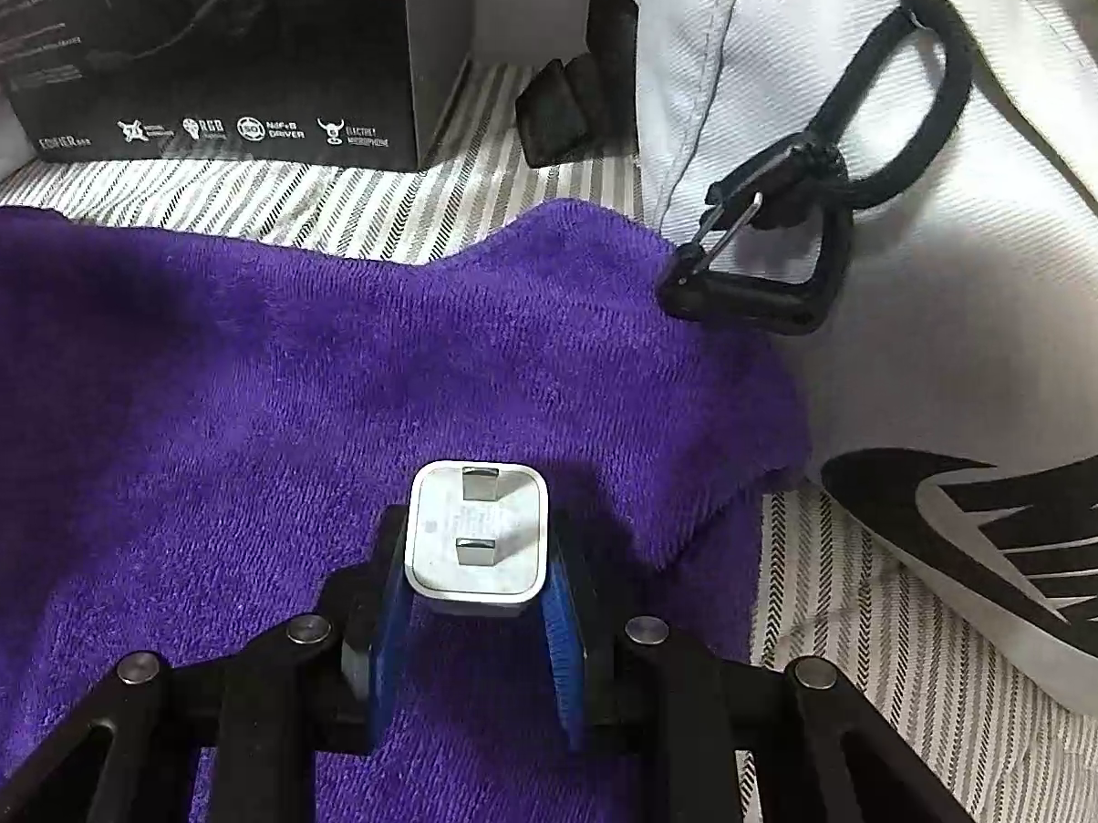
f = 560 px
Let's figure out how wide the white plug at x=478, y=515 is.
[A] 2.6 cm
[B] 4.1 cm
[A] 2.6 cm
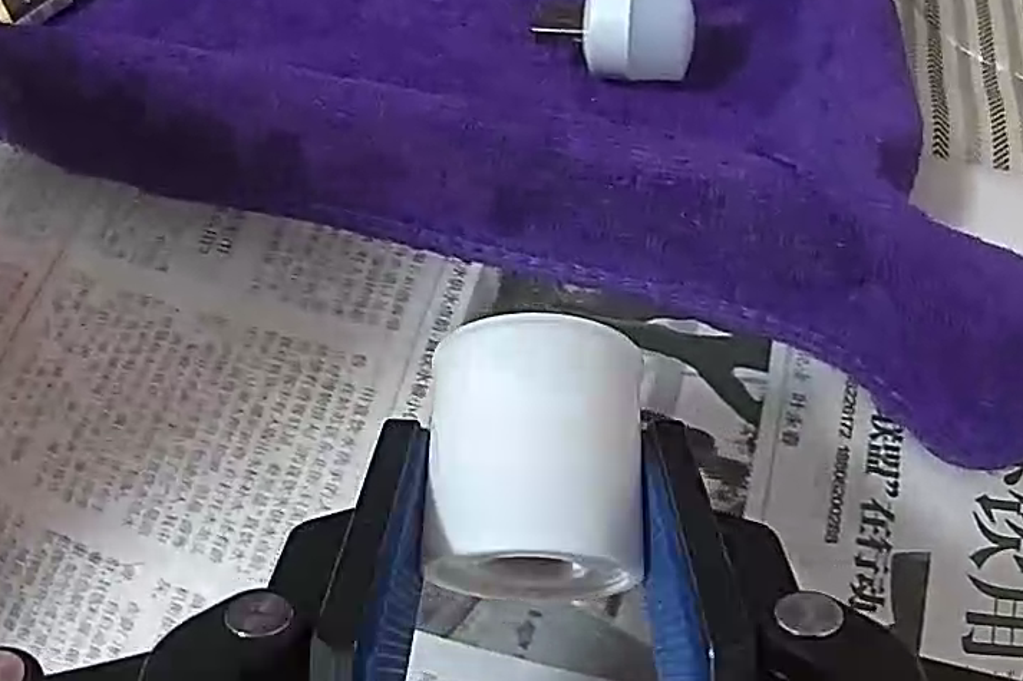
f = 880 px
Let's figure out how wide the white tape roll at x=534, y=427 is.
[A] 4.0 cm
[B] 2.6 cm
[B] 2.6 cm
